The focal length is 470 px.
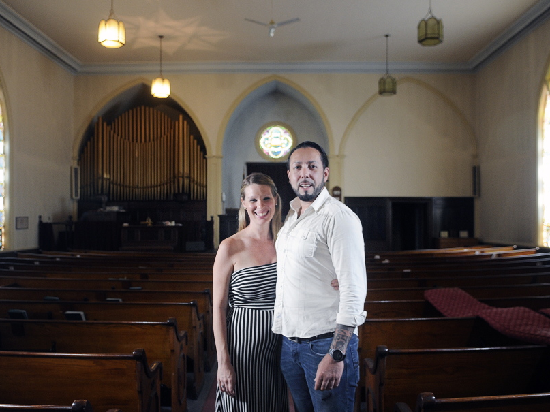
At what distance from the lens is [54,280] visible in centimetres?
426

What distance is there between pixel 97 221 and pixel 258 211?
9082 mm

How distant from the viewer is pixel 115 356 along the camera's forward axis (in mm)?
1968

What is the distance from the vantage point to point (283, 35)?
30.7 feet

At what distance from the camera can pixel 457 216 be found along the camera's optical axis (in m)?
11.2

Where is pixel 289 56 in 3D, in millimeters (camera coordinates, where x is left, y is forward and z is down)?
(-324, 10639, -3406)

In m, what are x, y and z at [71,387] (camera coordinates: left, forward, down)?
(0.88, 2.02, 0.78)

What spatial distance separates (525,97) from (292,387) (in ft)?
30.1

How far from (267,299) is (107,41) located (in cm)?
602

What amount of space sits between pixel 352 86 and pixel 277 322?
10.4 metres

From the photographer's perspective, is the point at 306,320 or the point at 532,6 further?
the point at 532,6

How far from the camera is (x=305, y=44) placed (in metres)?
9.85

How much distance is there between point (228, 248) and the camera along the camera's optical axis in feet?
5.40

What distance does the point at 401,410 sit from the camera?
1.67 m

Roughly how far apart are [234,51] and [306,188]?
9.50 metres

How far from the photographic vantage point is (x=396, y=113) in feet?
37.2

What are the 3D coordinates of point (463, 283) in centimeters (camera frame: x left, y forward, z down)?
(-170, 422, 70)

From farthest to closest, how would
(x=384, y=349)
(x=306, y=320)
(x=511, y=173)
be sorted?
1. (x=511, y=173)
2. (x=384, y=349)
3. (x=306, y=320)

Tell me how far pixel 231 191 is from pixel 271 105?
100 inches

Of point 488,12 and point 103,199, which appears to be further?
point 103,199

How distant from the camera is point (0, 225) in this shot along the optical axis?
8.51m

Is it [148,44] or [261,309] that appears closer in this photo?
[261,309]

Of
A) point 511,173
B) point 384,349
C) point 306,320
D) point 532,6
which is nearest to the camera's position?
point 306,320
